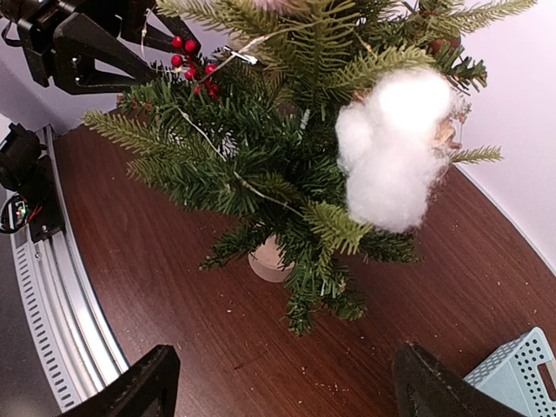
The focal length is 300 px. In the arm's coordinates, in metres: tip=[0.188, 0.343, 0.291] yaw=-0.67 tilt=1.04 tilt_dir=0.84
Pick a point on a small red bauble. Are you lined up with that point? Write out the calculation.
Small red bauble: pixel (178, 41)
Where the gripper would land if lowered vertically: (264, 383)
Offset right in the image ≈ -0.073 m
Offset up in the image ≈ 0.183 m
Image right, in the arm's axes = (cos(yaw), sin(yaw)) = (cos(-0.67), sin(-0.67)) = (0.784, -0.621)
Image up, in the arm's axes = (-sin(yaw), cos(yaw)) = (0.621, 0.784)
Move = offset right × image right + offset up × image up = -0.073 × (0.784, -0.621) + 0.183 × (0.621, 0.784) = (0.056, 0.189) m
New position = tip + move = (0.188, 0.343) + (0.056, 0.189) = (0.244, 0.532) m
Distance to move = √(0.056² + 0.189²) = 0.197 m
Lined up (within 0.02 m)? 0.197 ≥ 0.02, so no
